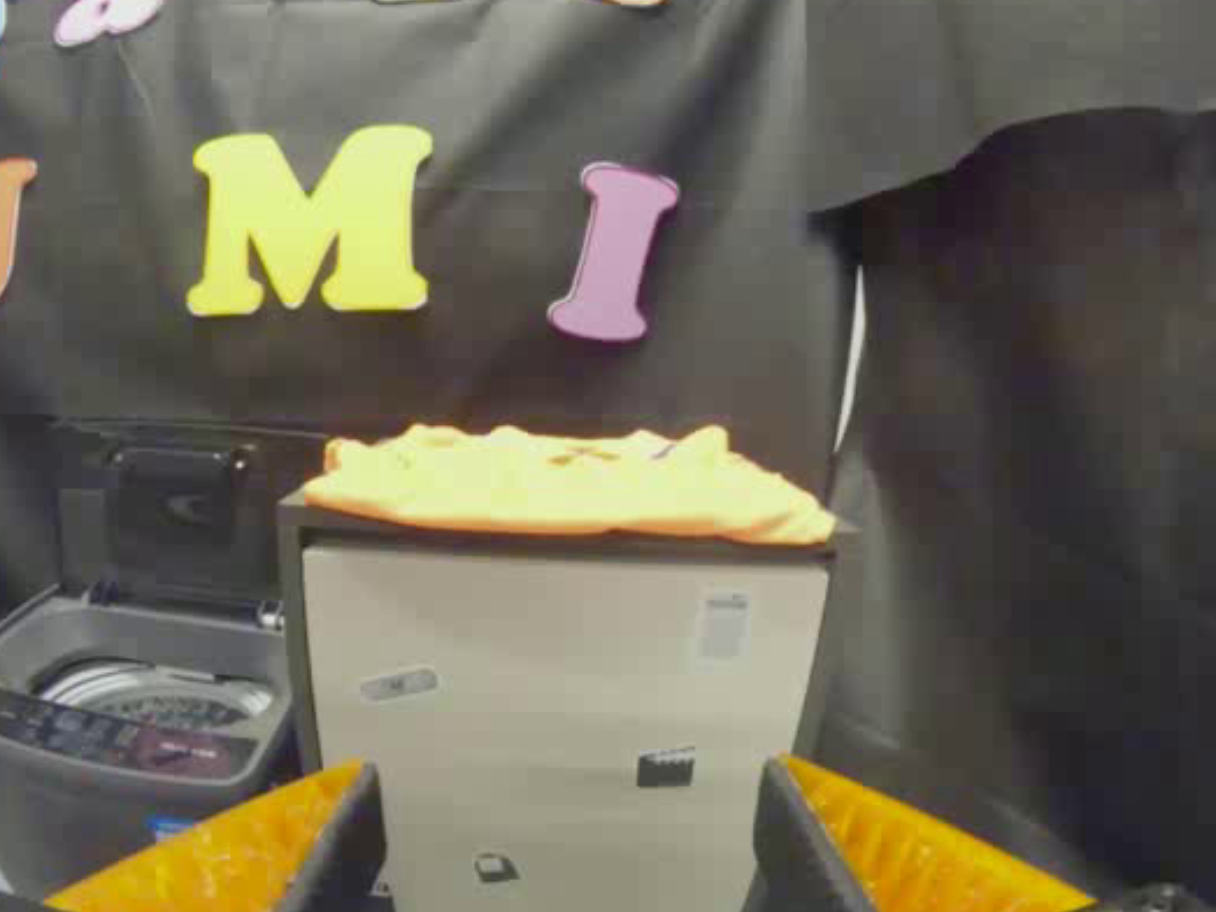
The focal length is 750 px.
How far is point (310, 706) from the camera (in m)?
0.532
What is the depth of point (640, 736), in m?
0.546
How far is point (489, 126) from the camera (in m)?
0.975
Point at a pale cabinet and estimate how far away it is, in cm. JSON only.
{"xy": [554, 773], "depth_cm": 55.2}
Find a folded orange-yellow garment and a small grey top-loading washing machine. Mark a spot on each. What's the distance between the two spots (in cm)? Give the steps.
Folded orange-yellow garment: at (566, 482), depth ≈ 55.1 cm
Small grey top-loading washing machine: at (112, 750), depth ≈ 53.6 cm
Gap across the image ≈ 50.0 cm
Depth gap = 55.1 - 53.6 = 1.5 cm
Total distance = sqrt(gap across the image^2 + depth gap^2) = sqrt(50.0^2 + 1.5^2) = 50.0 cm
